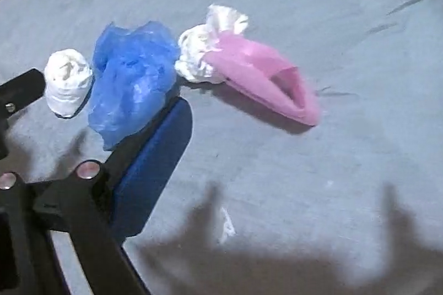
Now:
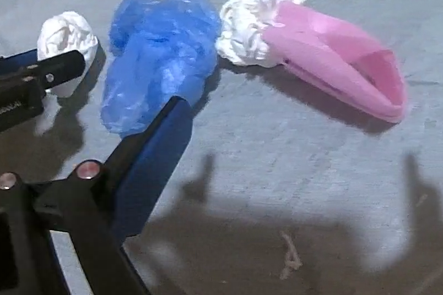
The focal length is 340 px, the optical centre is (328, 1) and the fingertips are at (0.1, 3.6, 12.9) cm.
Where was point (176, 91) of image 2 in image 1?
[142, 101]
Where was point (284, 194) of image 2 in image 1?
[223, 178]
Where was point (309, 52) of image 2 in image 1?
[240, 70]
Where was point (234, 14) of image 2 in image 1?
[189, 41]
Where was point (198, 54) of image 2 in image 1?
[160, 73]
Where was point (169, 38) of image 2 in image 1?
[138, 61]
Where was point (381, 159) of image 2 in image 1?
[299, 153]
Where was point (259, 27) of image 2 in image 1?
[204, 51]
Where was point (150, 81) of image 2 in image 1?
[124, 93]
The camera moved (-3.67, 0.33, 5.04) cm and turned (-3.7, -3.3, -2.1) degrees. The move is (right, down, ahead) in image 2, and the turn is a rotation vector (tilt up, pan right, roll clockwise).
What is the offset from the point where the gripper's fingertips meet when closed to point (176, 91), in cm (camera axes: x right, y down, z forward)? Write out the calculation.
Same point in image 1: (142, 101)
Lens distortion: too large to triangulate
Depth ≈ 15.9 cm
Right of the camera ≈ -7.9 cm
Down from the camera ≈ 4.7 cm
Offset = (right, down, depth) − fingertips = (-7.9, 4.7, 15.9) − (0.1, 3.6, 12.9) = (-8.0, 1.1, 3.0) cm
Between the fingers? no
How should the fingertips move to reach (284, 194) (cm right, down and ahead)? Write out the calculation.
Same point in image 1: (223, 178)
Lens distortion: too large to triangulate
Depth ≈ 14.4 cm
Right of the camera ≈ -2.1 cm
Down from the camera ≈ 9.3 cm
Offset = (right, down, depth) − fingertips = (-2.1, 9.3, 14.4) − (0.1, 3.6, 12.9) = (-2.2, 5.7, 1.5) cm
Between the fingers? no
